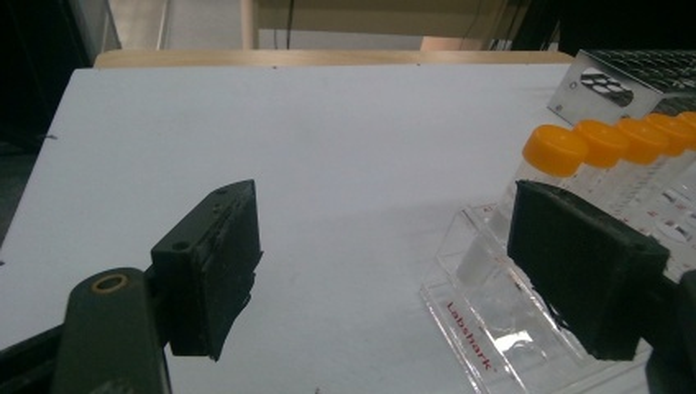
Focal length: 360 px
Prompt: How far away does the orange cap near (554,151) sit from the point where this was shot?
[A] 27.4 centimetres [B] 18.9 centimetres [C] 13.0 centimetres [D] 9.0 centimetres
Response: [C] 13.0 centimetres

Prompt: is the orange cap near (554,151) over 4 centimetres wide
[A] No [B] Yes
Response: [A] No

